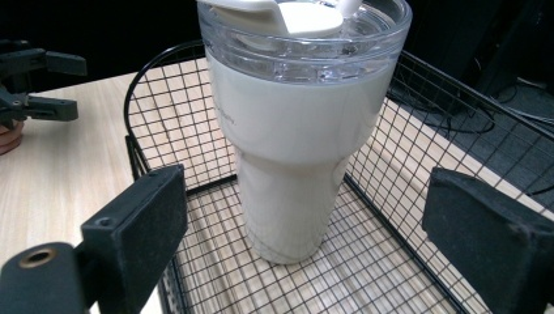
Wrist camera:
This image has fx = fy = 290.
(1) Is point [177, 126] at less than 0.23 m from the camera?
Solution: No.
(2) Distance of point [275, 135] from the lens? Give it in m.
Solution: 0.134 m.
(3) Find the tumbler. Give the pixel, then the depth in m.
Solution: [294, 131], 0.130 m
